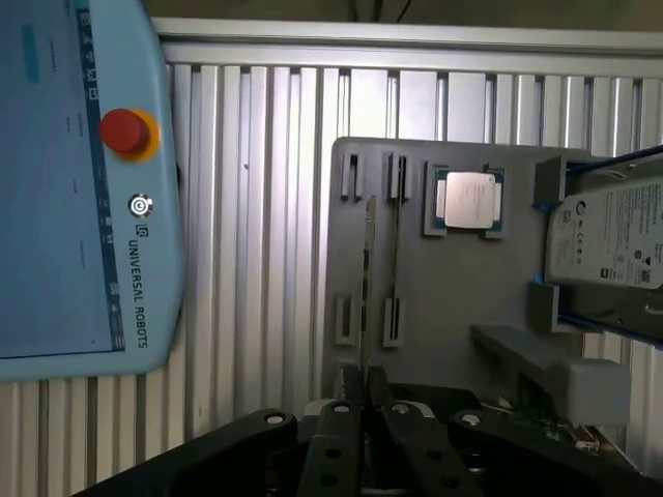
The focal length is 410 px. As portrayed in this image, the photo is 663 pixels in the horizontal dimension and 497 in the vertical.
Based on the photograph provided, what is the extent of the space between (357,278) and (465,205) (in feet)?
0.326

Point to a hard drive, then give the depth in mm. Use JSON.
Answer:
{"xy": [611, 234], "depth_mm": 247}

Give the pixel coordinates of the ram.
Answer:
[367,280]

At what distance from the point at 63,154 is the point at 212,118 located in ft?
0.365

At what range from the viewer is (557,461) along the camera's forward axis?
3.24 inches

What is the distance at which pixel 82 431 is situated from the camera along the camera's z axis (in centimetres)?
32.9

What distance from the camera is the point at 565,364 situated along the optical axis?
19.4 cm

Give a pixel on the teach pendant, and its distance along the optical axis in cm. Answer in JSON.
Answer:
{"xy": [84, 186], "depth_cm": 29.3}

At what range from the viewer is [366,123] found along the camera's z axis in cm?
32.9

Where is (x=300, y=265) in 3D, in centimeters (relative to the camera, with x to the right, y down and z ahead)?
(-2.4, 1.0, 33.2)

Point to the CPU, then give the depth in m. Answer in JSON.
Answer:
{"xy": [467, 199], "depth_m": 0.308}

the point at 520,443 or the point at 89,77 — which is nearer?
the point at 520,443

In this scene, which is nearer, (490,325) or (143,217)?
(143,217)

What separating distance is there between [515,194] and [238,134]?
227 mm

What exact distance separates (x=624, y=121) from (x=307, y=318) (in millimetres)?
307

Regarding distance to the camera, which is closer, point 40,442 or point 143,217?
point 143,217

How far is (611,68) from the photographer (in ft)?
1.082

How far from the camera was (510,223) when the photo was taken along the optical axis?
323mm

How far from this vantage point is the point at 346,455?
0.084 meters

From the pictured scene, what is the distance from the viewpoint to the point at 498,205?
310mm

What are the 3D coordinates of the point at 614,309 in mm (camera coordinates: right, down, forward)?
(171, 34, 243)
